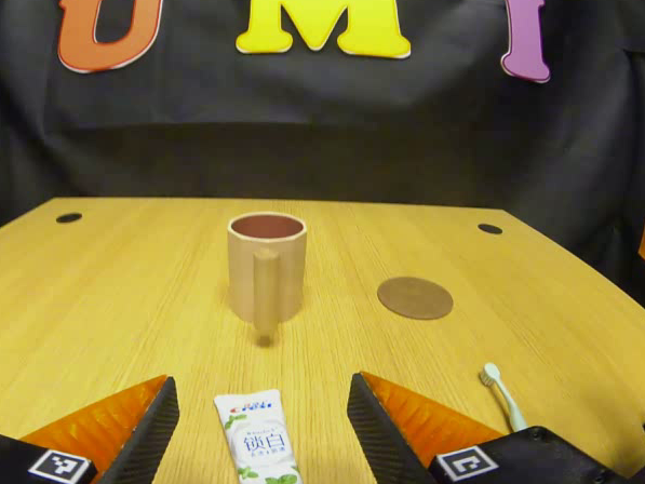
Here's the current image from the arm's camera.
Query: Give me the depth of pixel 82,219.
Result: 501 millimeters.
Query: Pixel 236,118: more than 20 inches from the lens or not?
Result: Yes.
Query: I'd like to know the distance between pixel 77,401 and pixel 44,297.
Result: 178 millimeters.
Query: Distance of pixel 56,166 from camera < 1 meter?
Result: Yes.
